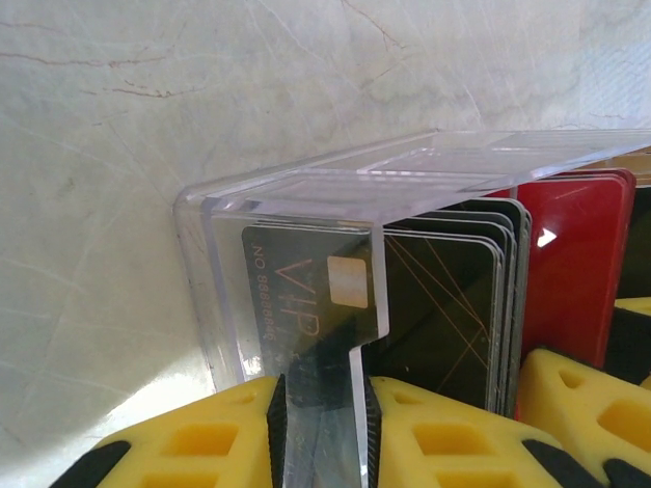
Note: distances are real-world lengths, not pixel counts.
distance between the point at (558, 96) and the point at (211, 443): 8.4 inches
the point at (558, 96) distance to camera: 7.8 inches
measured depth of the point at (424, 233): 3.0 inches
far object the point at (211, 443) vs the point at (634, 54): the point at (634, 54)
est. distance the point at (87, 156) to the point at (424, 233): 2.6 inches
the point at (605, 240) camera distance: 3.5 inches
